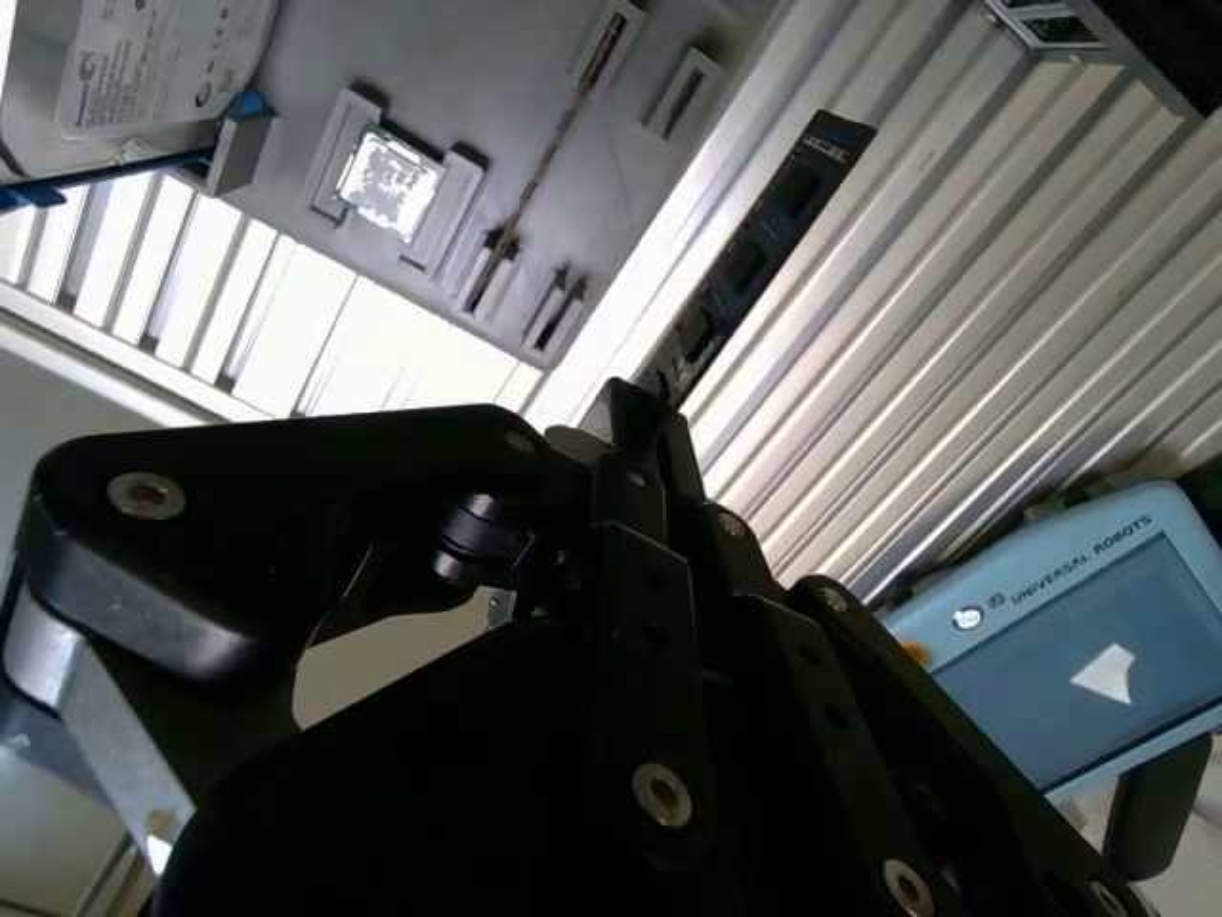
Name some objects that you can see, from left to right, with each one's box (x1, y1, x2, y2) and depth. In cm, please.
gray metal panel: [231, 0, 773, 365]; 31.0 cm
gray metal panel: [531, 0, 1222, 600]; 36.5 cm

